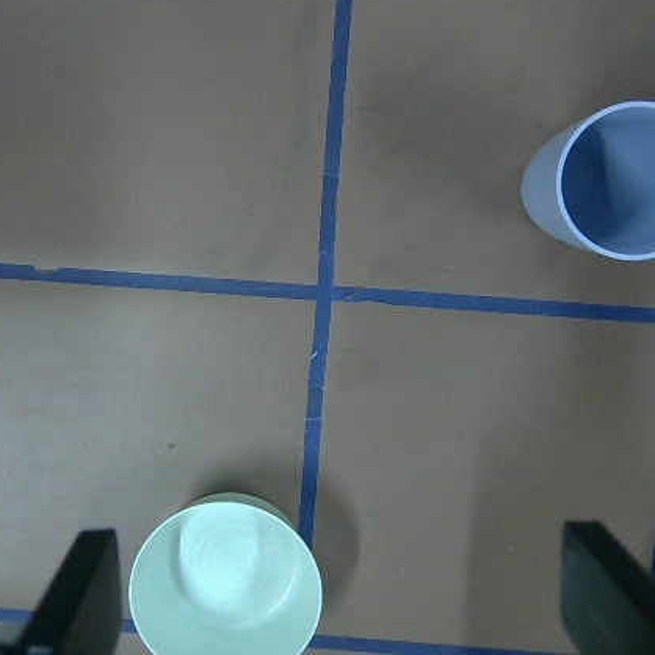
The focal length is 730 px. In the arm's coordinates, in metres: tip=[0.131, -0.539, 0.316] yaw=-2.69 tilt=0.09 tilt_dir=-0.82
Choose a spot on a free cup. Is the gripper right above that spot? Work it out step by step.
Free cup: at (621, 185)
Going straight down, the gripper lands at: (315, 354)
Gap right in the image ≈ 0.187 m
Gap up in the image ≈ 0.103 m
Image right, in the arm's axes = (cos(yaw), sin(yaw)) = (cos(-2.69), sin(-2.69)) = (-0.900, -0.436)
Image up, in the arm's axes = (-sin(yaw), cos(yaw)) = (0.436, -0.900)
Move = gap right · image right + gap up · image up = 0.187 · (-0.900, -0.436) + 0.103 · (0.436, -0.900) = (-0.123, -0.174) m
Target = tip + move = (0.131, -0.539) + (-0.123, -0.174) = (0.008, -0.713) m
Length of the move = √((-0.123)² + (-0.174)²) = 0.213 m
Lined up (within 0.02 m)? 0.213 ≥ 0.02, so no
